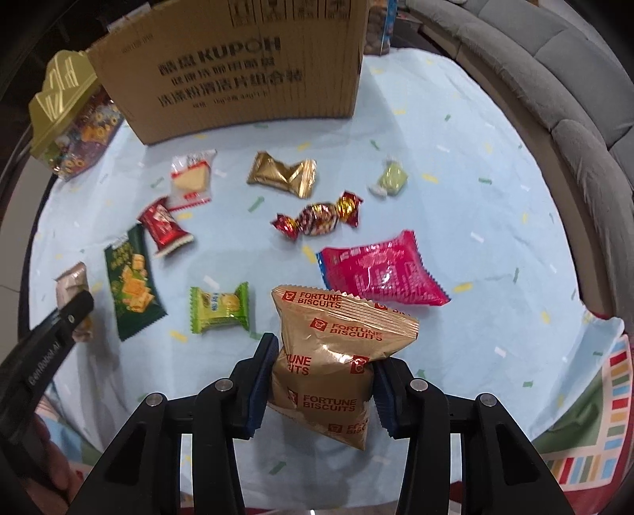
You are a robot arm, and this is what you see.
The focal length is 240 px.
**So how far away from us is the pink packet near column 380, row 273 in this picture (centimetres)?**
13.4 centimetres

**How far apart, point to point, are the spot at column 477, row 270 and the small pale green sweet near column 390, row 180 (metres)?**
0.098 metres

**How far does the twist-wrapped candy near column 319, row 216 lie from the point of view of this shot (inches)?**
6.1 inches

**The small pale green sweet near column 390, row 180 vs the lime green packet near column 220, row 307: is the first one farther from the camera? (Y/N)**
Y

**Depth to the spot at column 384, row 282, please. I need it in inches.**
5.2 inches

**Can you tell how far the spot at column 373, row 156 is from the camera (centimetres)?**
19.0 centimetres

